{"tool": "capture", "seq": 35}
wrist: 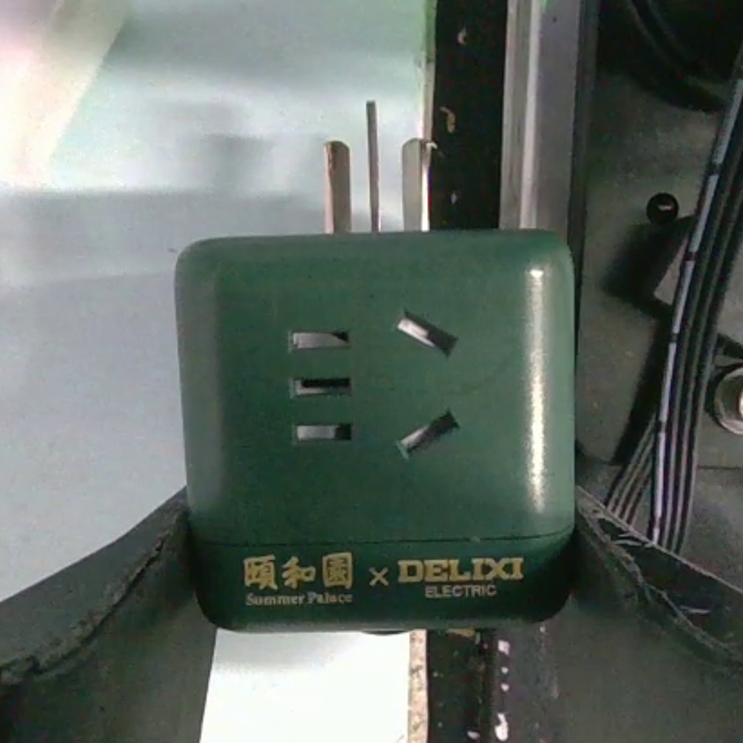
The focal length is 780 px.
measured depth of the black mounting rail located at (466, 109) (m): 0.156
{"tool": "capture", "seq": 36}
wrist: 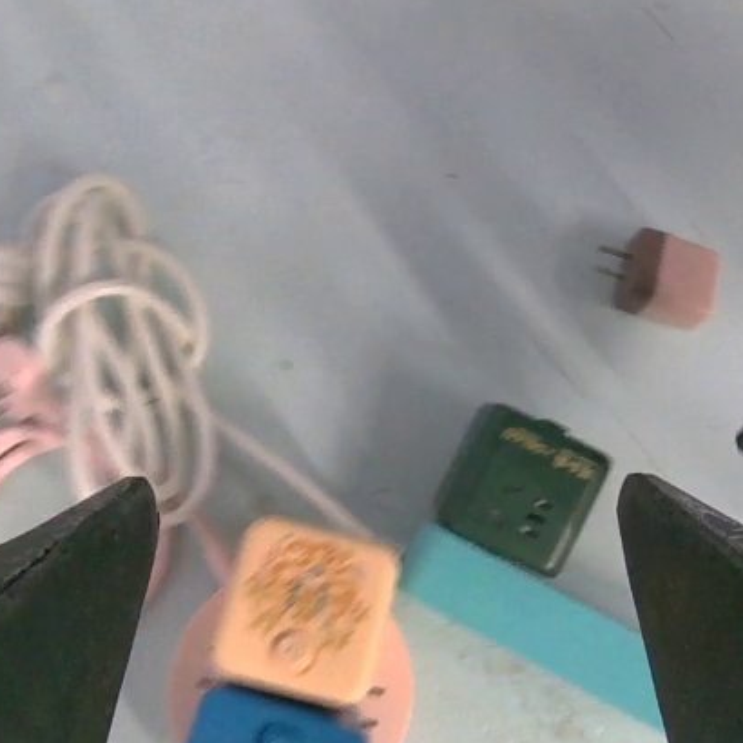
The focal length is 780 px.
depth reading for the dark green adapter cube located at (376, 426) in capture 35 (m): 0.106
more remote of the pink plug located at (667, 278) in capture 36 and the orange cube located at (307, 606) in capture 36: pink plug
